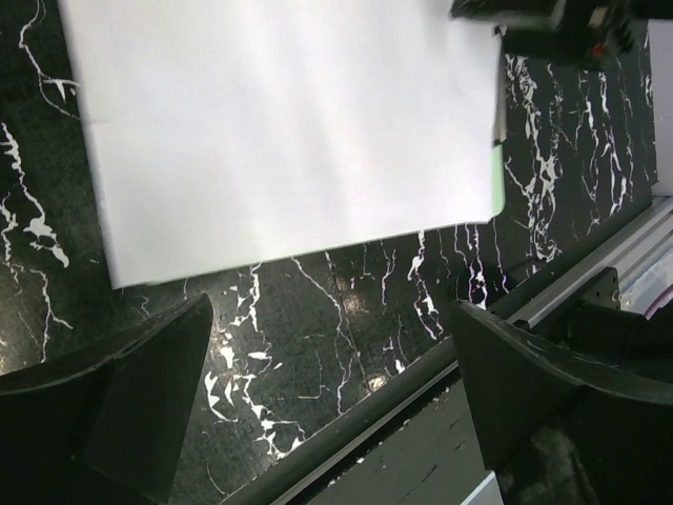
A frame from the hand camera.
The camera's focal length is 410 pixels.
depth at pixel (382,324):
0.32 meters
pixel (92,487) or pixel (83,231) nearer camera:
Pixel (92,487)
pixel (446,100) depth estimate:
0.32 meters
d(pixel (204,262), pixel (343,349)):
0.12 meters
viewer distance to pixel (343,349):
0.30 meters
